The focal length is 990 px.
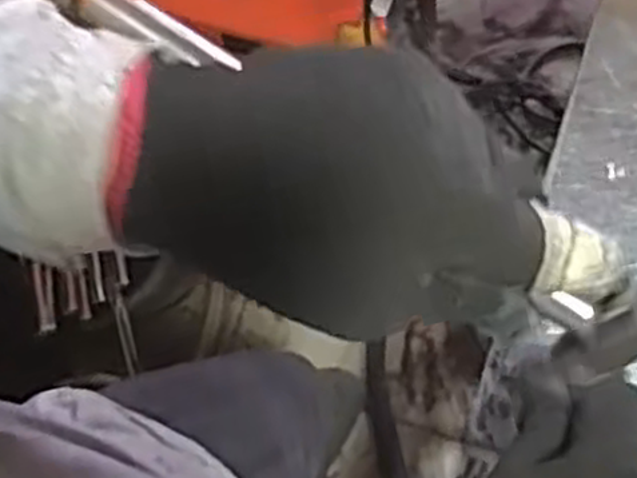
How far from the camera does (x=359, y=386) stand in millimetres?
1494

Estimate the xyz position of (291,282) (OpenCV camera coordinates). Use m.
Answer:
(-0.008, 0.014, 0.331)

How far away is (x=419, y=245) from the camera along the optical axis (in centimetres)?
31.9

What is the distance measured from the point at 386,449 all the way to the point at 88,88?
120.1 centimetres

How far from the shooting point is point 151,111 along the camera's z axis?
0.331m

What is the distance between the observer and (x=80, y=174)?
0.324 meters

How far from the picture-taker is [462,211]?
0.316 meters

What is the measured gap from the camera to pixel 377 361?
1.495m

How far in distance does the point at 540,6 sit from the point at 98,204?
1.574m

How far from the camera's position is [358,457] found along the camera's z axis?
1.476 m

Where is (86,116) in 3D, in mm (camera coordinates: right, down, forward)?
(-70, -38, 325)

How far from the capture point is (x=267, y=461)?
0.647 meters

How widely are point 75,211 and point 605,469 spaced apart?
240mm

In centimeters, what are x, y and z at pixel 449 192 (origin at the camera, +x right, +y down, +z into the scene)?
(4.2, -1.5, 31.6)

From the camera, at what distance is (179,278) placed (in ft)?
5.050
